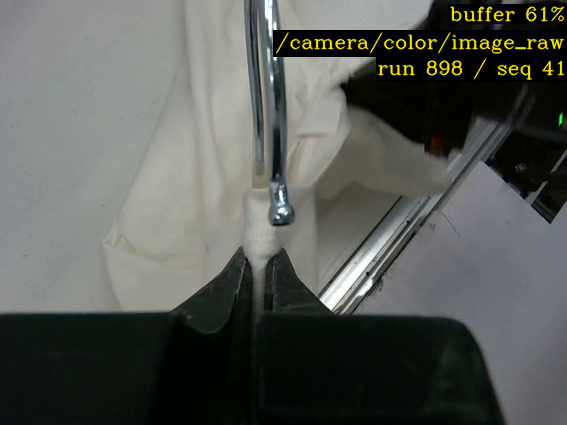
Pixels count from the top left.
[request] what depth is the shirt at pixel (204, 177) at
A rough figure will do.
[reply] About 37 cm.
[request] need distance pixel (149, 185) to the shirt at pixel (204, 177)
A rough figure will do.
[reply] About 6 cm.
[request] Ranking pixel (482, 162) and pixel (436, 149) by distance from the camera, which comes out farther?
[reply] Pixel (482, 162).
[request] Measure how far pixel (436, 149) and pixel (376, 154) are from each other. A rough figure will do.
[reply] About 6 cm.
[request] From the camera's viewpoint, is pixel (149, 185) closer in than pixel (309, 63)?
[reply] Yep.
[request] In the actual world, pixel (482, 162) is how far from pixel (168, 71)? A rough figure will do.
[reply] About 41 cm.
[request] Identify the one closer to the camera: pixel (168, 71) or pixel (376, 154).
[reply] Pixel (376, 154).
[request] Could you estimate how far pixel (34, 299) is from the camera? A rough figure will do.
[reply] About 36 cm.
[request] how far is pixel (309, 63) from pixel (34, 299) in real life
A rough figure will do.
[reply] About 41 cm.
